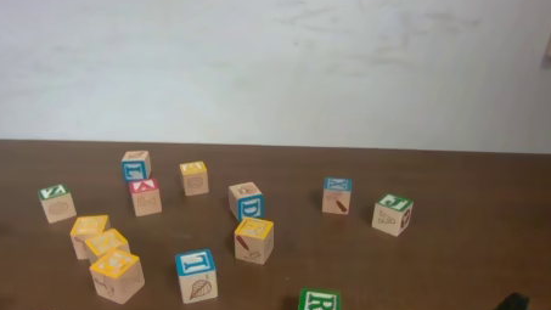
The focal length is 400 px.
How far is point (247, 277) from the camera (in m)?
0.37
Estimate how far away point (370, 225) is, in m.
0.44
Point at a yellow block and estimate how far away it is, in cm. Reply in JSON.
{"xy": [254, 227], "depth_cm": 38.1}
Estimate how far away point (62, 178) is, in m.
0.55
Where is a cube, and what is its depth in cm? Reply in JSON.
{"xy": [195, 264], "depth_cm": 33.3}
